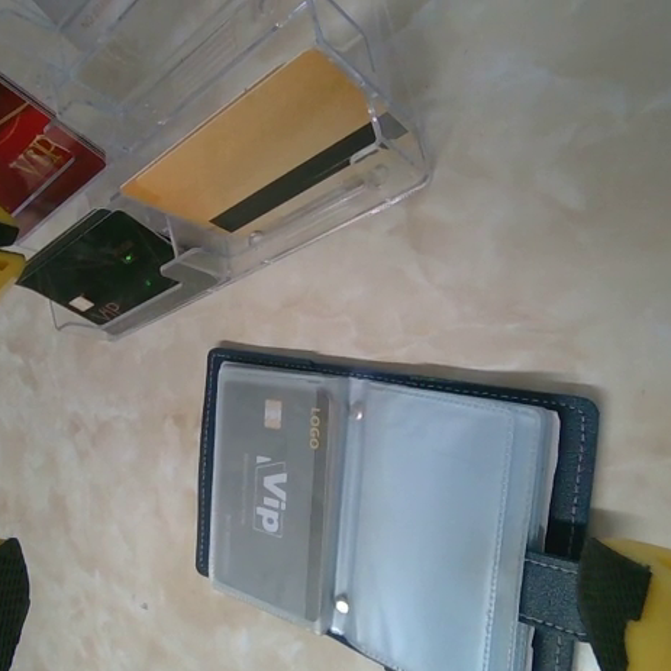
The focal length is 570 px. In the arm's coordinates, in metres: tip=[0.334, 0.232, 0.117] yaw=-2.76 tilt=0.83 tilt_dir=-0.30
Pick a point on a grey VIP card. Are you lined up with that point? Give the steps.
Grey VIP card: pixel (273, 418)
Going straight down, the gripper lands at: (506, 483)
Offset right in the picture: about -0.091 m
Offset up in the picture: about 0.014 m
Picture right, in the arm's axes = (cos(yaw), sin(yaw)) = (cos(-2.76), sin(-2.76)) = (-0.928, -0.372)
Picture up, in the arm's axes = (-sin(yaw), cos(yaw)) = (0.372, -0.928)
Move = offset right * picture right + offset up * picture up = -0.091 * (-0.928, -0.372) + 0.014 * (0.372, -0.928) = (0.090, 0.021) m
Target = tip + move = (0.334, 0.232) + (0.090, 0.021) = (0.424, 0.253) m
Length of the move = sqrt(0.090^2 + 0.021^2) = 0.092 m
Lined up (within 0.02 m)? 0.092 >= 0.02, so no
